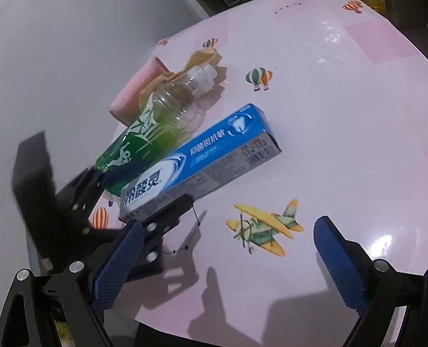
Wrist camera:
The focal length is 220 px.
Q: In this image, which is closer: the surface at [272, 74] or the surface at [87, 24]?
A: the surface at [272, 74]
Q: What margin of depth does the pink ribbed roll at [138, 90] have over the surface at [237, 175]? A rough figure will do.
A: 6 cm
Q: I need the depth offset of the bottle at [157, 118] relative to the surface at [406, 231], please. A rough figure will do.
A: 16 cm
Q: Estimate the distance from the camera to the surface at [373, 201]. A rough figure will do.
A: 13 cm
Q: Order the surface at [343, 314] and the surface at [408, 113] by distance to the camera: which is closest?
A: the surface at [343, 314]
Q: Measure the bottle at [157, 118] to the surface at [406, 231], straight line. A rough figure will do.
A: 28 cm
